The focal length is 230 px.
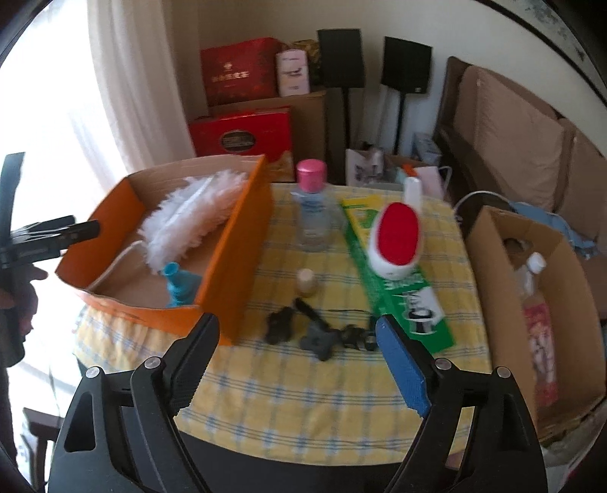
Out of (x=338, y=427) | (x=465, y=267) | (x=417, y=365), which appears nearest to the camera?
(x=417, y=365)

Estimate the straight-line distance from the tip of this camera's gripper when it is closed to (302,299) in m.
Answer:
0.137

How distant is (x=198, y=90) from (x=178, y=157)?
259mm

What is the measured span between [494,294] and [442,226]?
0.473 ft

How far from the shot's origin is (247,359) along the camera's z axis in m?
0.220

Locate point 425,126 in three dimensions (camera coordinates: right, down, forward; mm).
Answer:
(611, -595, 873)

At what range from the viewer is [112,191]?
0.320 m

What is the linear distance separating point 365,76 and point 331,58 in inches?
11.51

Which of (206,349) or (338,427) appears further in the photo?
(338,427)

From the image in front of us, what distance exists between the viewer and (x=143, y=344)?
229mm

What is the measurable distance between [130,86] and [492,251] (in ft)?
2.451

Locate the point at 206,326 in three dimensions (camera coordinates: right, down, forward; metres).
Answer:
(-0.038, 0.032, 0.090)

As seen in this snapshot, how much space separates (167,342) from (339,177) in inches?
27.33

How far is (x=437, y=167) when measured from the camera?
69.4cm

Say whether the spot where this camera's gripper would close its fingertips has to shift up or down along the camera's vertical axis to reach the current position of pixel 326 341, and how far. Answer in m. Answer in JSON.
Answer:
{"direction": "down", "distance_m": 0.049}

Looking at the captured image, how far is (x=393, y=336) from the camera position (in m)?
0.085

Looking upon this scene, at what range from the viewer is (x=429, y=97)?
2.503 feet

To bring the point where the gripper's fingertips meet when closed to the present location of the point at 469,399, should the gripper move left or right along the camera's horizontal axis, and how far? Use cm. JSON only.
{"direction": "right", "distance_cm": 5.5}

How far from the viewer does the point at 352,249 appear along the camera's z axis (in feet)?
0.956

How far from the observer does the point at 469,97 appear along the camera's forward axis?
0.582 metres

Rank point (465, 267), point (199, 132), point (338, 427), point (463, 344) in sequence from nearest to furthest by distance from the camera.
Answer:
1. point (338, 427)
2. point (463, 344)
3. point (465, 267)
4. point (199, 132)

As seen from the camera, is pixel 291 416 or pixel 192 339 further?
pixel 291 416

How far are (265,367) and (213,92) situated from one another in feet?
2.475

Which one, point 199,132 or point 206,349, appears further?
point 199,132

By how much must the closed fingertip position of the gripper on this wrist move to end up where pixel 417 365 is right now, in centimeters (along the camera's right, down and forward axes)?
(4.0, 0.3, -6.3)

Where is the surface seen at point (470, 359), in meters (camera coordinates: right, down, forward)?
(0.198, 0.123, 0.190)

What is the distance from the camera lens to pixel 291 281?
0.926 ft
